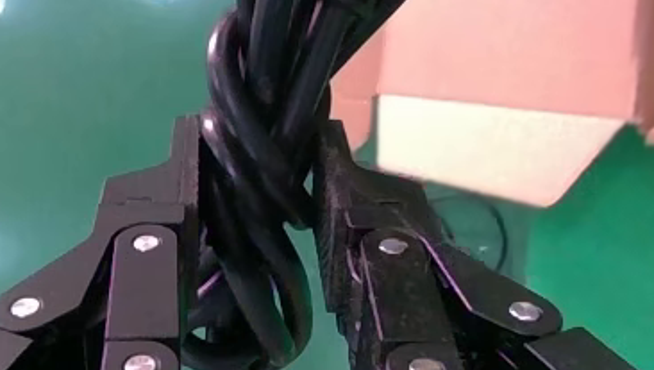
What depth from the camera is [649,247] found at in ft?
1.385

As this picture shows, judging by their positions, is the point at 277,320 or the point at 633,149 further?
the point at 633,149

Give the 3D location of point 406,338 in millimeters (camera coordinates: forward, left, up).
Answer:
(104, -10, -20)

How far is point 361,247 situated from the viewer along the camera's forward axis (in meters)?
0.125

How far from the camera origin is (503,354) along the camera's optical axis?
0.114 m

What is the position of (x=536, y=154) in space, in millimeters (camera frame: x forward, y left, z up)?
(413, -104, 16)

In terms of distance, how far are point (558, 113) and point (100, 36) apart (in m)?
0.412

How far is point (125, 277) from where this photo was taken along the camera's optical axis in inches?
4.30

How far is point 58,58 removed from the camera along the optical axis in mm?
700

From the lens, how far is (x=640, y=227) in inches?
16.72

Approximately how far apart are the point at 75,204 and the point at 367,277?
0.614 m

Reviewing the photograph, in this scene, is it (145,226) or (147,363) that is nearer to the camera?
(147,363)

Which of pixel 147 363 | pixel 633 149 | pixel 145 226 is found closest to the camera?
pixel 147 363

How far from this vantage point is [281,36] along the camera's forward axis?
0.144m

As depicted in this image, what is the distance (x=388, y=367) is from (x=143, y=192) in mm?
58

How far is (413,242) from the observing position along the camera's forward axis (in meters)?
0.126

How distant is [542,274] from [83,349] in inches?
14.71

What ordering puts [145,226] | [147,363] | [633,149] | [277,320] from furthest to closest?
[633,149] → [277,320] → [145,226] → [147,363]

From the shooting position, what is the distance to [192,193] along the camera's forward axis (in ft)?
0.441

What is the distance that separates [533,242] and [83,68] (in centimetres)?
42.4

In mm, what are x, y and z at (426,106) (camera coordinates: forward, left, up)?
(478, -57, 48)

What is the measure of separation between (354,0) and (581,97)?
0.947ft
